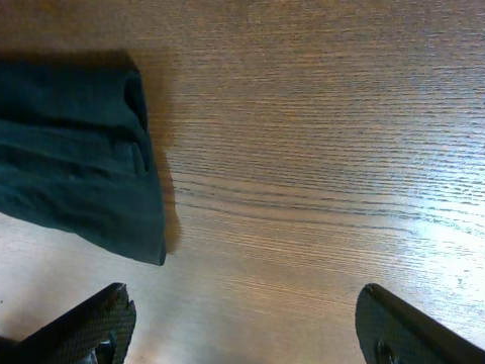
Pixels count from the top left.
How much space is there between your fingertips and the black garment at (38, 146)?
Options: 195 mm | 105 mm
=> 195 mm
